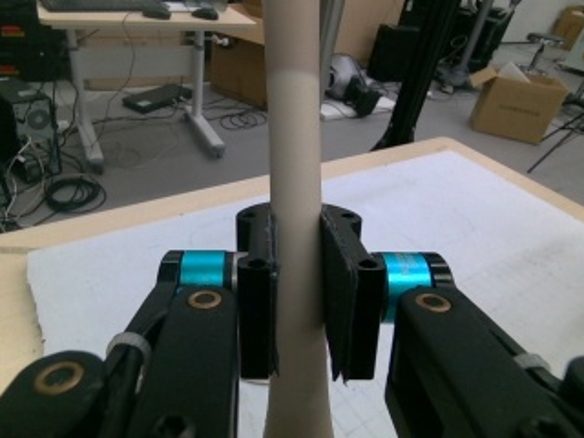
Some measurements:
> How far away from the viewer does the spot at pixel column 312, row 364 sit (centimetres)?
10 centimetres
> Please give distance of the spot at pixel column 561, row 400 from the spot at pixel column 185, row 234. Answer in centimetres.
48 centimetres
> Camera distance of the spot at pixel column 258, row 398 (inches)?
14 inches
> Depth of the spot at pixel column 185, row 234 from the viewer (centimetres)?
50 centimetres
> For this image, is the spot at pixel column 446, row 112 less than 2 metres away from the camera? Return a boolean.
False
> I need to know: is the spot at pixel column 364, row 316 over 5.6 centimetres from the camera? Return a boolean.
True
